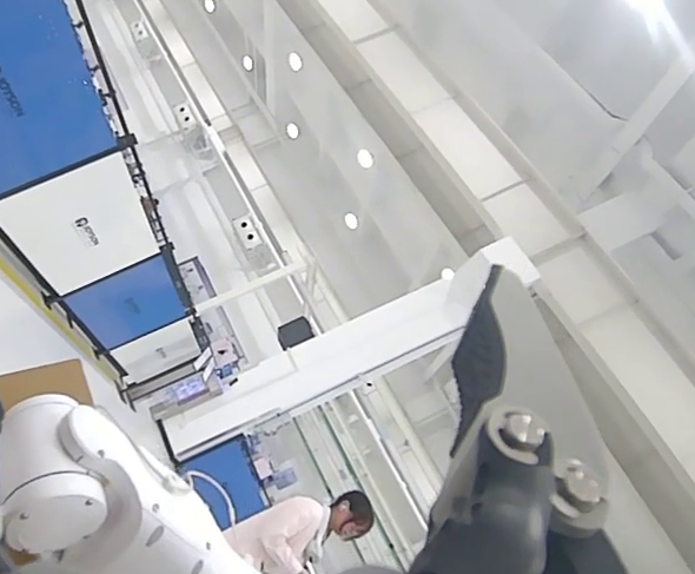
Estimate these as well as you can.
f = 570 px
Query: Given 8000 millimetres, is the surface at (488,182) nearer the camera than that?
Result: Yes.
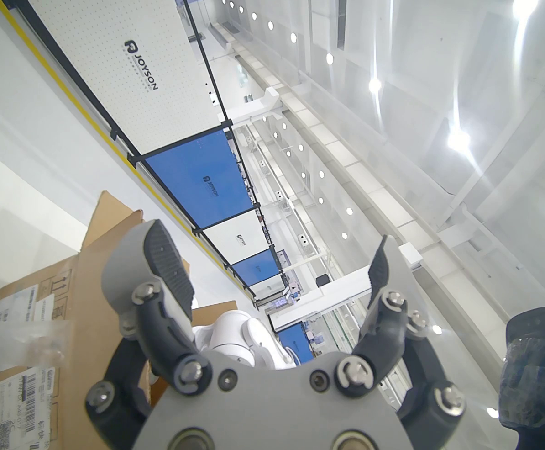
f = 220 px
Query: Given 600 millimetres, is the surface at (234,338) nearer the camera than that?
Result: Yes.
